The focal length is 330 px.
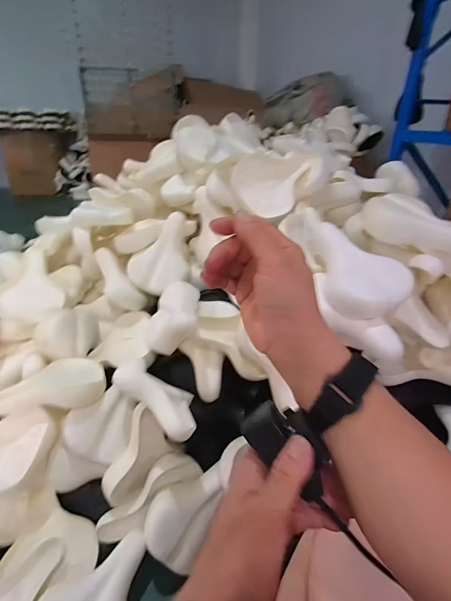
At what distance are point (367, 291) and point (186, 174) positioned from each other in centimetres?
77.8

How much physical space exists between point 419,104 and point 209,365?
84.23 inches

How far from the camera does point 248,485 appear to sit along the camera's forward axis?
239 mm

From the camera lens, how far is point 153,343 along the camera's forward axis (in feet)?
2.95

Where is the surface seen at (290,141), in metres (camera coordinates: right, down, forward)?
(0.267, -0.658, 1.366)

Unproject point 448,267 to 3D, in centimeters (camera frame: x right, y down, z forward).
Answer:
(50.1, -7.3, 74.1)

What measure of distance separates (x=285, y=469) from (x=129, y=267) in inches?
34.98

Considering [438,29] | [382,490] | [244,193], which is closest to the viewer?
[382,490]

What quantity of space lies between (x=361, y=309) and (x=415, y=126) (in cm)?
190.4

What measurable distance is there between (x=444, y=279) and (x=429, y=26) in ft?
5.98

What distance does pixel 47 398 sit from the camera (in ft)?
2.59

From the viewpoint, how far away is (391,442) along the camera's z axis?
22.4 cm

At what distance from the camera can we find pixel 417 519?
207 mm

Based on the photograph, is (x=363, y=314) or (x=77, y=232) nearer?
(x=363, y=314)

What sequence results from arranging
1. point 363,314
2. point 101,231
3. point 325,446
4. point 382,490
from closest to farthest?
point 382,490, point 325,446, point 363,314, point 101,231

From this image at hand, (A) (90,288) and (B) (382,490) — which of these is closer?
(B) (382,490)

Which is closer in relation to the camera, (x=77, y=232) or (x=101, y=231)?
(x=77, y=232)

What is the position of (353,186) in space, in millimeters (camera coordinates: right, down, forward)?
(450, -401, 1165)

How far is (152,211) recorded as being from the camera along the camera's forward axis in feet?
3.96

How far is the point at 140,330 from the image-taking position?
949mm

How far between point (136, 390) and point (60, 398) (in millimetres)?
209

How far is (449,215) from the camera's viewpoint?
68.30 inches

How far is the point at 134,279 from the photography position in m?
1.01
